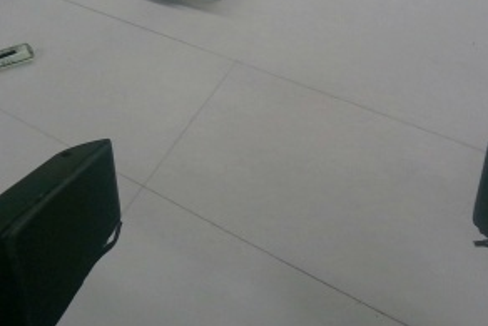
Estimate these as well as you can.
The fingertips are 6.6 centimeters off the work surface.
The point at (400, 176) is 0.0 centimeters above the work surface.
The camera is 16.5 centimeters above the work surface.
